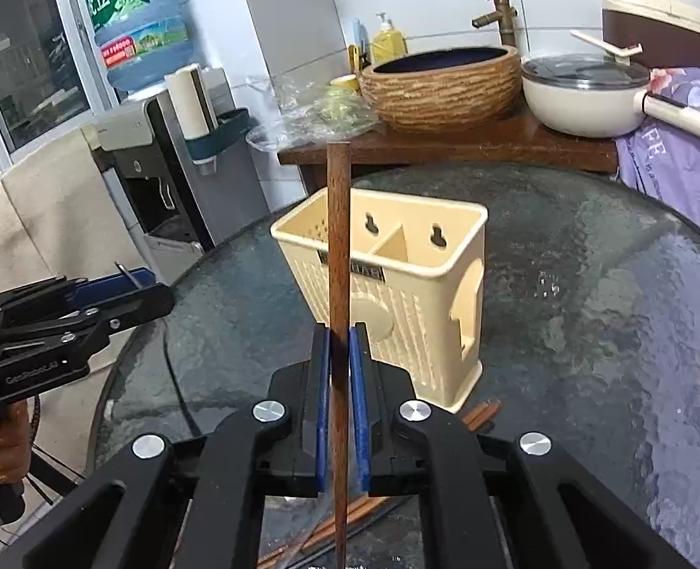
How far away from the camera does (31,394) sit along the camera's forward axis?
0.394ft

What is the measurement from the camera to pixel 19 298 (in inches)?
6.93

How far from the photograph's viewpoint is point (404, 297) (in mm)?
235

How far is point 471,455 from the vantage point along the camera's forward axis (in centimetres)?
6.7

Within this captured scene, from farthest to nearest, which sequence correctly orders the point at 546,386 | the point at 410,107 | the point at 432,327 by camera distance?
1. the point at 410,107
2. the point at 546,386
3. the point at 432,327

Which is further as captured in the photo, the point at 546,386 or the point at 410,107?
the point at 410,107

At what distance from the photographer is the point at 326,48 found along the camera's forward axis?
1044mm

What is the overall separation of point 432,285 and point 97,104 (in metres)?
1.23

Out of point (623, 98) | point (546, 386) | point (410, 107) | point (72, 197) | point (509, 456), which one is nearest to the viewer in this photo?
point (509, 456)

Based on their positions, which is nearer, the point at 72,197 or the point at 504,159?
the point at 504,159

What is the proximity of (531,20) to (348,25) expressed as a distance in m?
0.59

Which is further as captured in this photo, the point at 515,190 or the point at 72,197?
the point at 72,197

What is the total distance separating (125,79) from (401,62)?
75.5 cm

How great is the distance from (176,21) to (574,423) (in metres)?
1.14

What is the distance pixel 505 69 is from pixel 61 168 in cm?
119.4

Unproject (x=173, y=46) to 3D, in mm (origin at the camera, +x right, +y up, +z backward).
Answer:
(-460, 606, -801)

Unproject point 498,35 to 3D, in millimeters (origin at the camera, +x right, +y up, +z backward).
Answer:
(434, 689, -887)

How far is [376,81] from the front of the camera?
762 mm

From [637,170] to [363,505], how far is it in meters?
0.68

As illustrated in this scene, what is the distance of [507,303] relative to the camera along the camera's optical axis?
15.03 inches

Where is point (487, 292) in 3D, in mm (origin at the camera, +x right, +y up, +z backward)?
(147, -11, -403)

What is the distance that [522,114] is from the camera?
78.1 centimetres

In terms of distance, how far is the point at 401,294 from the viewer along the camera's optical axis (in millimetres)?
234
